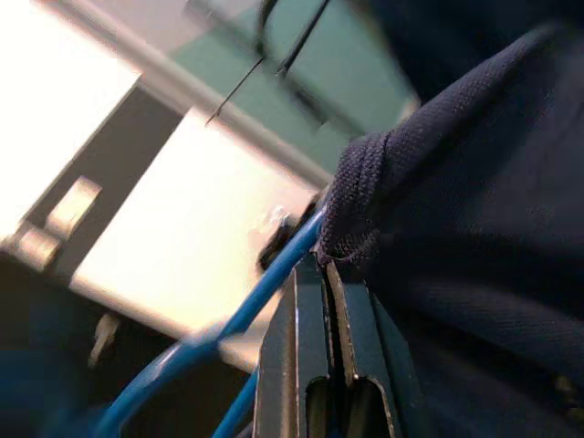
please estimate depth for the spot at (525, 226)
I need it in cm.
Roughly 10.4 centimeters
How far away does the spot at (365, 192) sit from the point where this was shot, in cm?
Roughly 8.8 centimeters
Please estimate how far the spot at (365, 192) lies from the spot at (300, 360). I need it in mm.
Roughly 42 millimeters
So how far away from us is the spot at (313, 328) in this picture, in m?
Roughly 0.071 meters
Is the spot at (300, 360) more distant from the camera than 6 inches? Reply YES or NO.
NO
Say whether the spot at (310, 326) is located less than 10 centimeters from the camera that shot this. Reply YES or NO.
YES
